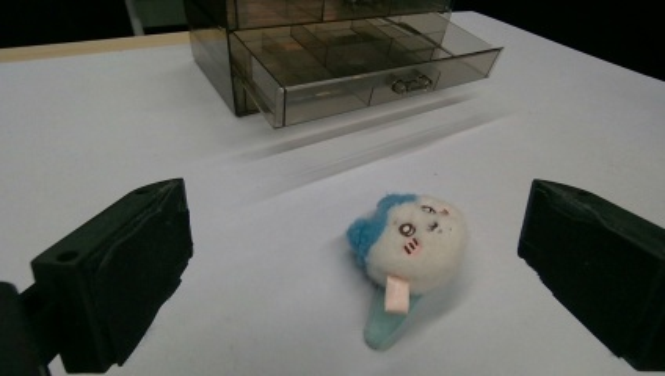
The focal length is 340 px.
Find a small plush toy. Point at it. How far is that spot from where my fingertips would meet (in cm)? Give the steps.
Where the fingertips would meet: at (363, 194), depth ≈ 11.2 cm
Small plush toy: at (406, 240), depth ≈ 17.0 cm
Ahead = object depth - fingertip depth = 17.0 - 11.2 = 5.8 cm
Right of the fingertips ≈ 2.7 cm
Down from the fingertips ≈ 2.4 cm
Distance = sqrt(ahead^2 + right^2 + down^2) = sqrt(5.8^2 + 2.7^2 + 2.4^2) = 6.8 cm
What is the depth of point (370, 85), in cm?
24.6
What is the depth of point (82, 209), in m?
0.200
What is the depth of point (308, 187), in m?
0.234
